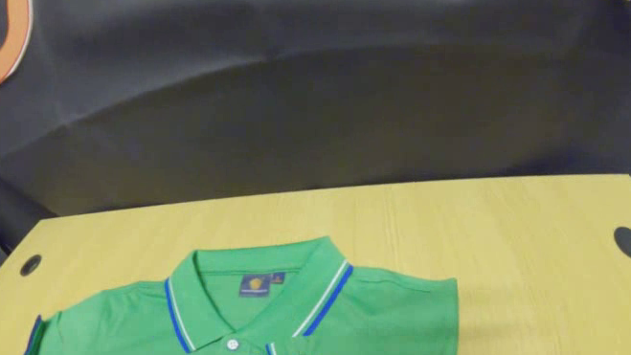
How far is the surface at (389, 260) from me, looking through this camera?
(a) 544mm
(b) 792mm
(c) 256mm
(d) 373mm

(c)

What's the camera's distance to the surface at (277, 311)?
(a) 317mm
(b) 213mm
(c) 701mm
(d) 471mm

(b)

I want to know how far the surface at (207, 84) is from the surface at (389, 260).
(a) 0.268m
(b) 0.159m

(a)

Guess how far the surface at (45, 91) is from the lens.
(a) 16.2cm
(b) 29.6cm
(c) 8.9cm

(b)

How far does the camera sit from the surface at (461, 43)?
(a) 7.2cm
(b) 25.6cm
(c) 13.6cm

(b)

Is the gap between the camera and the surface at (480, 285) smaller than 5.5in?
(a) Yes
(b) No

(b)

